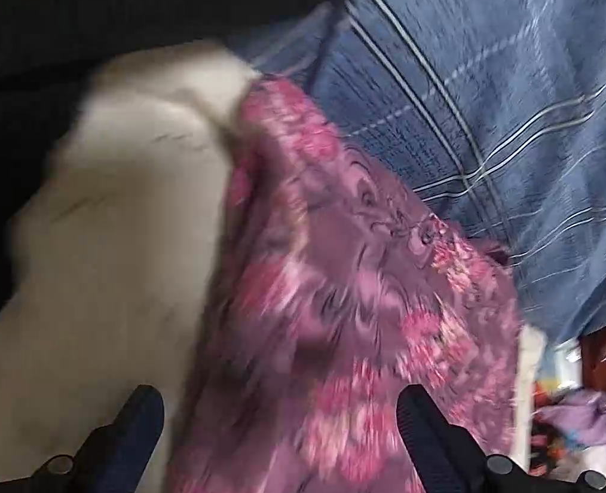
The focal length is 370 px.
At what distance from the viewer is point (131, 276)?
0.422 feet

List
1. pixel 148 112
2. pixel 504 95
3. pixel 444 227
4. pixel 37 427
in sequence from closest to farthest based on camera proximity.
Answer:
pixel 37 427
pixel 148 112
pixel 504 95
pixel 444 227

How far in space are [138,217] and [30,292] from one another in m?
0.051

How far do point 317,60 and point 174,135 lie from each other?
0.236 feet

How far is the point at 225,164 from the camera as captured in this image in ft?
0.534

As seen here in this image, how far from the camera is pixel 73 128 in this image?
111 mm

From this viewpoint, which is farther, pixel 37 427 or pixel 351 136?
pixel 351 136

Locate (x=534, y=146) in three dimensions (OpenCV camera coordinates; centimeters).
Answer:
(15.4, -7.2, 20.7)

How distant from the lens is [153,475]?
0.116 meters

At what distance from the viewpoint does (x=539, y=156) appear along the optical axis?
21.4 centimetres

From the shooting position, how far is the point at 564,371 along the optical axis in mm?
599

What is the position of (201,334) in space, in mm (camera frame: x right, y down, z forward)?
(-42, 35, 144)

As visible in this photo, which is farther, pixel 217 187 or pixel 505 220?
pixel 505 220

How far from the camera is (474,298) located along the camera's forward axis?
26.3 cm

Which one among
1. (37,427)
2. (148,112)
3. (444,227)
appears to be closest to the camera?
(37,427)

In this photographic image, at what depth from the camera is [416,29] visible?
0.141m

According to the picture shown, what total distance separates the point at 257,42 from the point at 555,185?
24.1 centimetres

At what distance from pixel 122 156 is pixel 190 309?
2.65 inches

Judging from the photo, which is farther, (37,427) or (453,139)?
(453,139)

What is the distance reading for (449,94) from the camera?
0.174 meters

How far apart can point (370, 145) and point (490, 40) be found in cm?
9.2

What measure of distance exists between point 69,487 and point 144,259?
0.092 m

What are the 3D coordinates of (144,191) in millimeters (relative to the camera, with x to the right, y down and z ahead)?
(-62, -23, 136)
